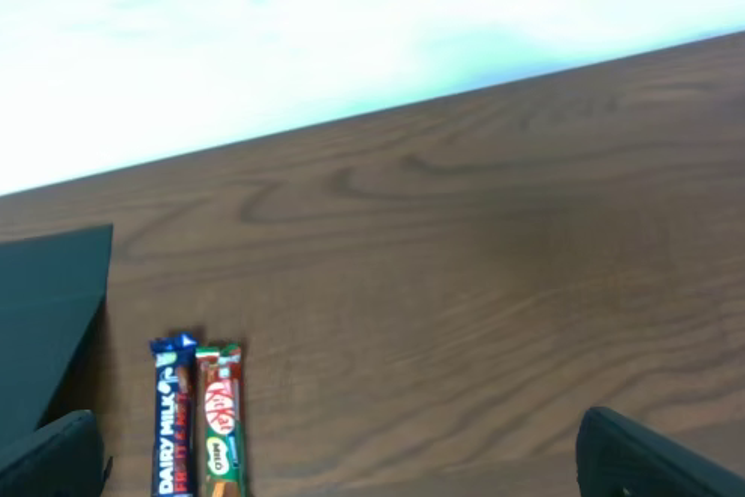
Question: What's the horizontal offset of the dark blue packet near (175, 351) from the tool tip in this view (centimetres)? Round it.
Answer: left 13

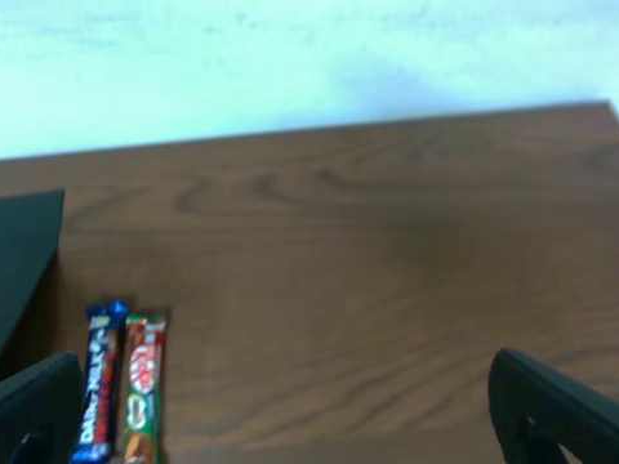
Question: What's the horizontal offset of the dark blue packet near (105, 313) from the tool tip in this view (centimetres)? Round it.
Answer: left 17

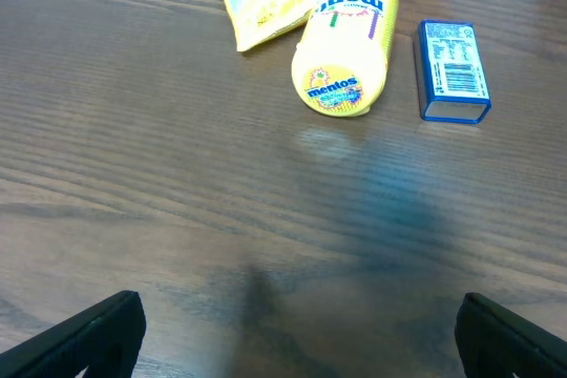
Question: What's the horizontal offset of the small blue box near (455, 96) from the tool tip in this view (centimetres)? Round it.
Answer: right 10

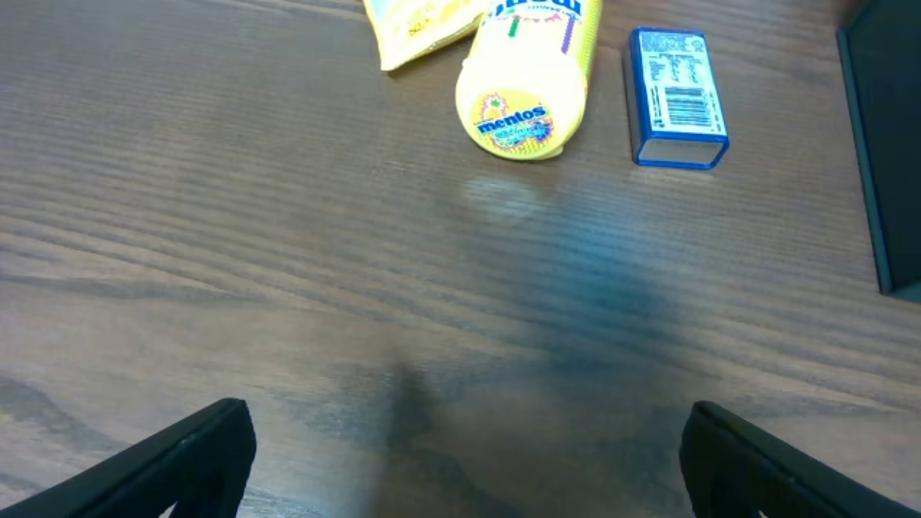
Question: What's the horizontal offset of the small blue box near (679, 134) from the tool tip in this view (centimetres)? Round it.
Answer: right 10

